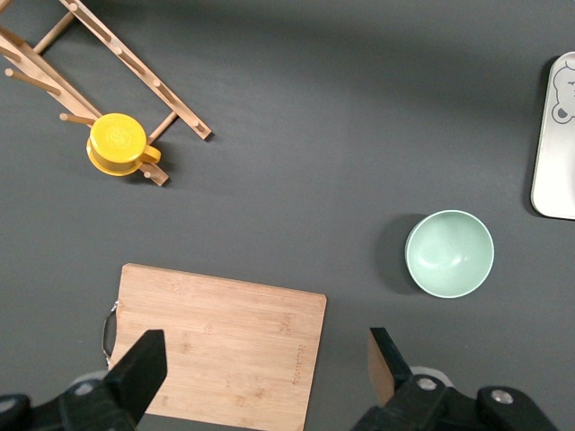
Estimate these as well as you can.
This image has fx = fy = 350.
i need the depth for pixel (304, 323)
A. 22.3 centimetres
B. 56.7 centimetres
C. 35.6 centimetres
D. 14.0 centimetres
B. 56.7 centimetres
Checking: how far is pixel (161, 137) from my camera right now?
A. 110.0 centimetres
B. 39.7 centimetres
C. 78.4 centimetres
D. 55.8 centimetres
D. 55.8 centimetres
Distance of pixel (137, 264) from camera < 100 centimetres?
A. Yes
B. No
A. Yes
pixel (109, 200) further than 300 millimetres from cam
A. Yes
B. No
A. Yes
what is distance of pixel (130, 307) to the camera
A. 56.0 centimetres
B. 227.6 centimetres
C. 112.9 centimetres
A. 56.0 centimetres
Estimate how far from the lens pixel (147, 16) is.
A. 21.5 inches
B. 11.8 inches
A. 21.5 inches
